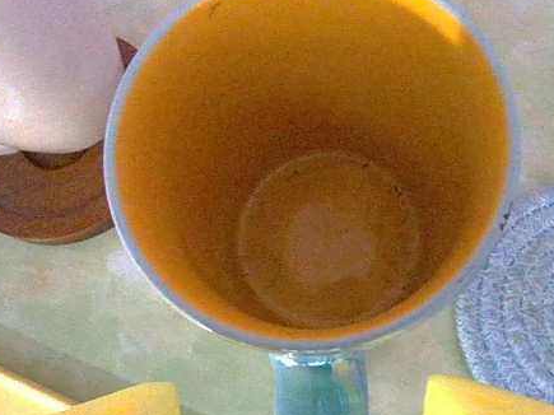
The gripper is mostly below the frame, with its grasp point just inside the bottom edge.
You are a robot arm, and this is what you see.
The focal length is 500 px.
how much to nudge the hand left or right for the yellow cup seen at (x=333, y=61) Right: 9 mm
Quick one: fingertip distance to the blue handle? 5 mm
In its own camera frame, must the tool tip rise or drop to point straight at the yellow cup? Up
How far is the yellow cup from where the picture was taken? 136 mm
